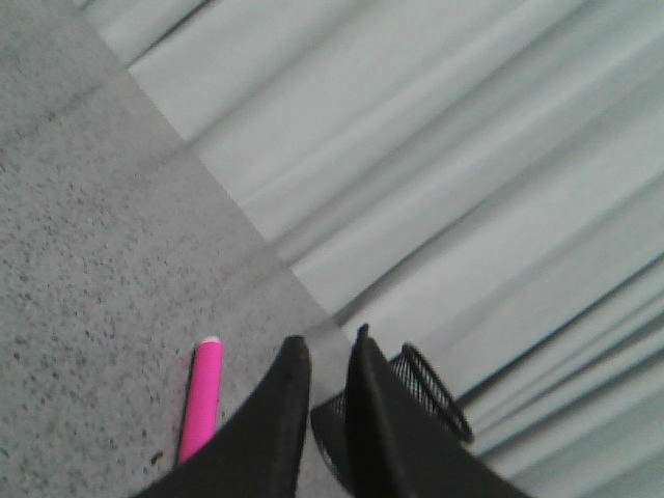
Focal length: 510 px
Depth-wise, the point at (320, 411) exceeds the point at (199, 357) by 10.9 cm.
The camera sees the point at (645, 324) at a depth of 71.1 cm.
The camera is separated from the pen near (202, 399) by 27.1 cm.
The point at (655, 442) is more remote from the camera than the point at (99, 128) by 35.8 cm.
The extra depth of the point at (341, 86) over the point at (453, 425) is 20.9 cm.
